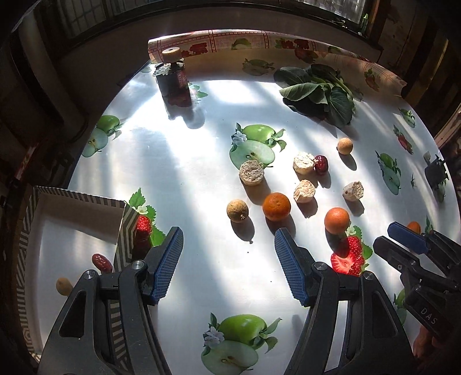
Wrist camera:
Would the red date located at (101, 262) have to shift to the right or to the left to be centred horizontally in the shot?
right

Is the 40 millimetres opening of the gripper too small for the small tan fruit located at (237, 208)?
nope

Is the 20 millimetres opening of the gripper too small for the brown round fruit located at (276, 206)?
yep

To reach the small tan fruit located at (237, 208), does the red date need to go left or right, judging by the image?
right

Across the image, toward the red date, which way does the brown round fruit located at (276, 206) need to go? Left or right?
left

